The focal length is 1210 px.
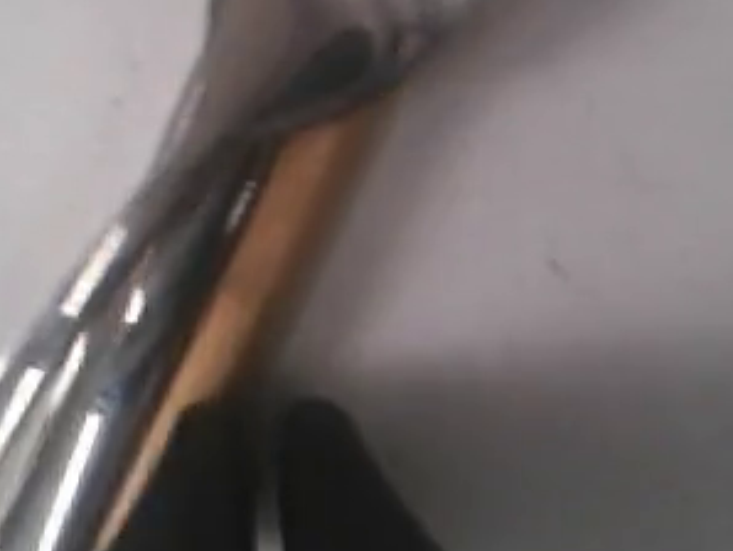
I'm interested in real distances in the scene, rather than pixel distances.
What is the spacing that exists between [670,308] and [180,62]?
5.5 cm

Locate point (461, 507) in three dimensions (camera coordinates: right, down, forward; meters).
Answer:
(0.009, 0.024, 0.125)

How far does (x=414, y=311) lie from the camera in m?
0.12

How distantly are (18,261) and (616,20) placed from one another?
68mm

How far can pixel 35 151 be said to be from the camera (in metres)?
0.13

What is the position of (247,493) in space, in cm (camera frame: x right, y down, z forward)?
(-1.2, 2.1, 12.0)

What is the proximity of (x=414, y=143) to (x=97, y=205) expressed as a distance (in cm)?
3.6

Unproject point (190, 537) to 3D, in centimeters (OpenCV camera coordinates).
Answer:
(-1.5, 2.2, 10.2)

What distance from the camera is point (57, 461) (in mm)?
126

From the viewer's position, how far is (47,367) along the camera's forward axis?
126mm

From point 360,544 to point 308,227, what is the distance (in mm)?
34

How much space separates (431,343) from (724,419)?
2.9cm

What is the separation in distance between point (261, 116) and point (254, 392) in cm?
3.0

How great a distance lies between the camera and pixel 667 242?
0.393 ft

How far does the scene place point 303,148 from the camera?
116mm

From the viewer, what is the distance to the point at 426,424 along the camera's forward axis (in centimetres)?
12.5

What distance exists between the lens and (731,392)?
12.2cm

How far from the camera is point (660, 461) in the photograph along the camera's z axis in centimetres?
12.3
